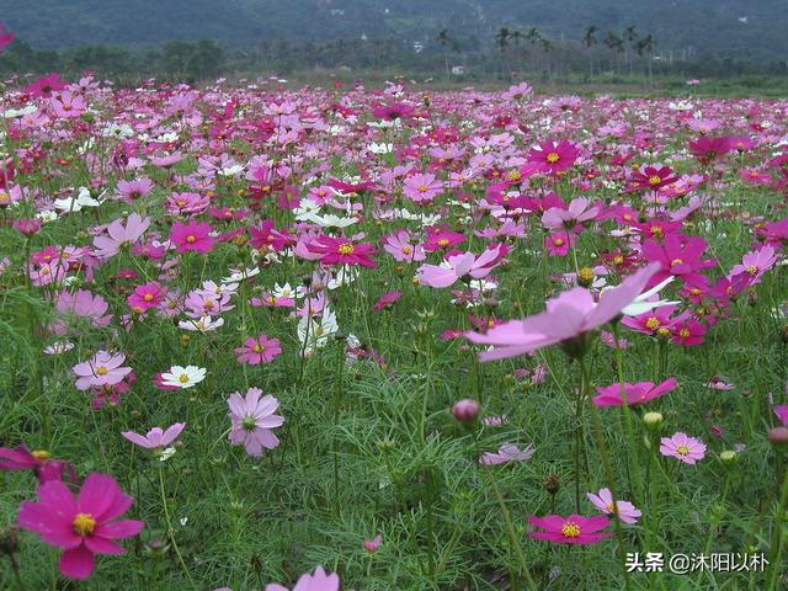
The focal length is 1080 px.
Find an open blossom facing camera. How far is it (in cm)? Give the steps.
Pixel: (80, 521)
Edges: (17, 518), (143, 523)
Size in the image = √((143 - 17)² + (523 - 518)²) = 126 px
Actual size ≈ 6.7 cm
Depth = focal length × actual size / size in the image = 1080 × 6.7 / 126 = 57.4 cm
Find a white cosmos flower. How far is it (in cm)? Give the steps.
Pixel: (645, 303)
Edges: (622, 313), (675, 277)
Size in the image = √((675 - 622)² + (313 - 277)²) = 64 px
Actual size ≈ 3.2 cm
Depth = focal length × actual size / size in the image = 1080 × 3.2 / 64 = 54.0 cm
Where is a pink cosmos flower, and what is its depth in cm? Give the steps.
Pixel: (562, 318)
Edges: (480, 355), (658, 269)
Size in the image = √((658 - 480)² + (355 - 269)²) = 198 px
Actual size ≈ 9.2 cm
Depth = focal length × actual size / size in the image = 1080 × 9.2 / 198 = 50.2 cm
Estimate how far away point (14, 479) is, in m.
0.824
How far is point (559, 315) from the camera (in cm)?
49.7
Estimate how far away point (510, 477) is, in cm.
84.3
